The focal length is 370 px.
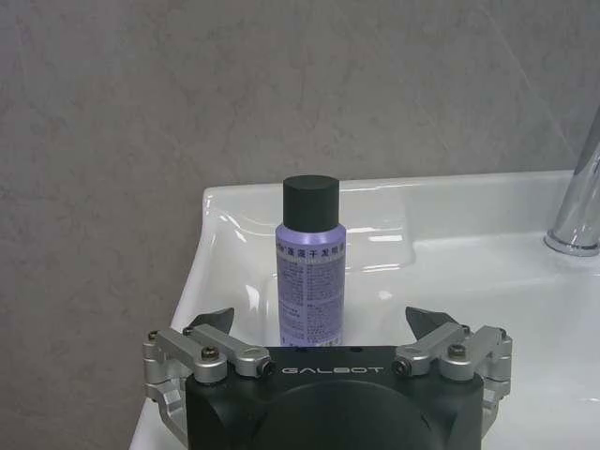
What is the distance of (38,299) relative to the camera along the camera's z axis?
0.426m

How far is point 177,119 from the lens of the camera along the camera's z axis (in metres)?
0.364

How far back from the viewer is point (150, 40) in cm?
33.4

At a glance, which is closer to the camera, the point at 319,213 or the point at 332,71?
the point at 319,213

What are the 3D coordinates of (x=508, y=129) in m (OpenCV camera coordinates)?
(0.231, -0.112, 0.409)

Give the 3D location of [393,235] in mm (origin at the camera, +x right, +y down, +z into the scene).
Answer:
(96, 6, 388)

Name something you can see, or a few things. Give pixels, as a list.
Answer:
- shampoo [311, 268]

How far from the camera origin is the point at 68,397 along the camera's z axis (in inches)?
19.28

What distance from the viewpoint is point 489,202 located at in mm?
412

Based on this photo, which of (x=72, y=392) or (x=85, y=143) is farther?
(x=72, y=392)

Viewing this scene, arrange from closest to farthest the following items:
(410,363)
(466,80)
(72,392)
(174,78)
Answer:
(410,363)
(174,78)
(466,80)
(72,392)

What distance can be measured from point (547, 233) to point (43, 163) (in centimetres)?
54.2

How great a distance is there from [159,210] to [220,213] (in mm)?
80

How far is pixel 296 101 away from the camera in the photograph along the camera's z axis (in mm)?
370

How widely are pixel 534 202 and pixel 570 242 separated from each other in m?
0.058

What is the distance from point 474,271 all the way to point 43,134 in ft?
1.452

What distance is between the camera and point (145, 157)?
0.376 meters

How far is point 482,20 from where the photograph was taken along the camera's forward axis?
14.19 inches
